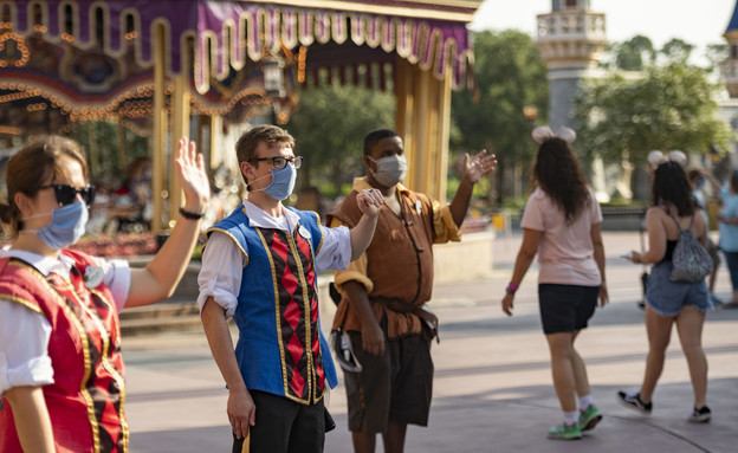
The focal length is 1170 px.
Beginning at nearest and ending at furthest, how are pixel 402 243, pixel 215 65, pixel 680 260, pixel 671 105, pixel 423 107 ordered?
pixel 402 243
pixel 680 260
pixel 215 65
pixel 423 107
pixel 671 105

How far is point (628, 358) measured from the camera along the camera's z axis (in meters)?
10.2

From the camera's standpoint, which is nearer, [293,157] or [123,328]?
[293,157]

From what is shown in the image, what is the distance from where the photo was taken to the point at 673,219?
7.61 metres

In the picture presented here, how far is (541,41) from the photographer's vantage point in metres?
44.7

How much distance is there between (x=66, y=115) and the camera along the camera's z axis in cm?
2305

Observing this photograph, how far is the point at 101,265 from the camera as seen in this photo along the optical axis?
350 centimetres

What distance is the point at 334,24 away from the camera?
53.4ft

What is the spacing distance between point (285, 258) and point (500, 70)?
5529cm

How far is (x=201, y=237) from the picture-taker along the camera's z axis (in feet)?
56.1

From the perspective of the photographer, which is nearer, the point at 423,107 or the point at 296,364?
the point at 296,364

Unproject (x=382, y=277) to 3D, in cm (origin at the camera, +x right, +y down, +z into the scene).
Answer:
(7, 25, 584)

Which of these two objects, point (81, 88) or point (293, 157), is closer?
point (293, 157)

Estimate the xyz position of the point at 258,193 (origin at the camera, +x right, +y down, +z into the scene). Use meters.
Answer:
(-0.42, -0.13, 4.41)

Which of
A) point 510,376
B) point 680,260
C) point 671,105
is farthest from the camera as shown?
point 671,105

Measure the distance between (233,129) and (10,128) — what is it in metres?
4.63

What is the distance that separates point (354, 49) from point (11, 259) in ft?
58.4

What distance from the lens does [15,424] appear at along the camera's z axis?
3273mm

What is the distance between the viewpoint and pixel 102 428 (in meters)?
3.36

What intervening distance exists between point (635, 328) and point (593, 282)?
5637 millimetres

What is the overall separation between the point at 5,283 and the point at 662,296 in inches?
204

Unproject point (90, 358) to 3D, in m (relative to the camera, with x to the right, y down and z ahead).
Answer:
(-0.79, 0.38, 3.32)

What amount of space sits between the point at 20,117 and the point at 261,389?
19.5 m
